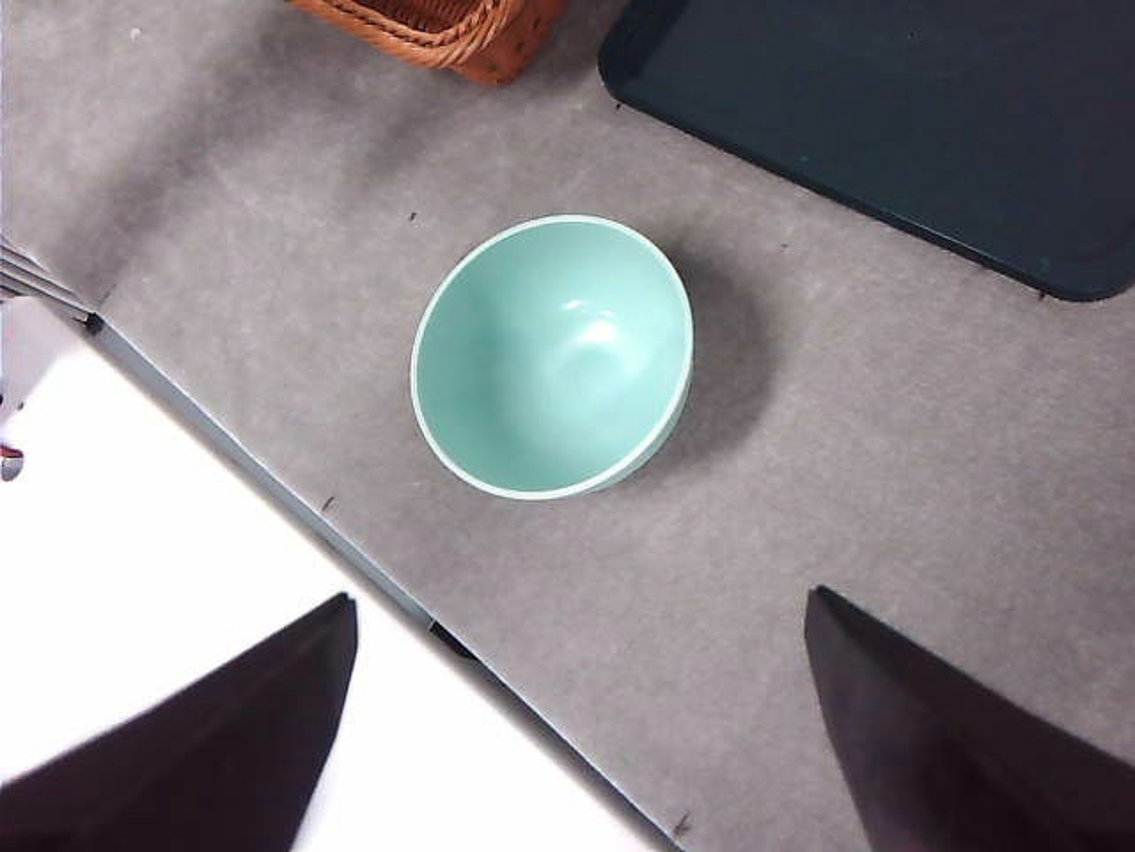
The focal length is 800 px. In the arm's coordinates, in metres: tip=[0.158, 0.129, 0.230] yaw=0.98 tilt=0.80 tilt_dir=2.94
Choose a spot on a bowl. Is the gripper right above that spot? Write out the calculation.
Bowl: pixel (555, 357)
Where the gripper would land: (778, 680)
Gap right in the picture ≈ -0.088 m
Gap up in the picture ≈ 0.142 m
Picture right, in the arm's axes = (cos(yaw), sin(yaw)) = (cos(0.98), sin(0.98)) = (0.557, 0.830)
Picture up, in the arm's axes = (-sin(yaw), cos(yaw)) = (-0.830, 0.557)
Move = gap right × picture right + gap up × picture up = -0.088 × (0.557, 0.830) + 0.142 × (-0.830, 0.557) = (-0.167, 0.006) m
Goal = tip + move = (0.158, 0.129) + (-0.167, 0.006) = (-0.009, 0.135) m
Length of the move = √((-0.167)² + 0.006²) = 0.167 m
Lined up (within 0.02 m)? 0.167 ≥ 0.02, so no
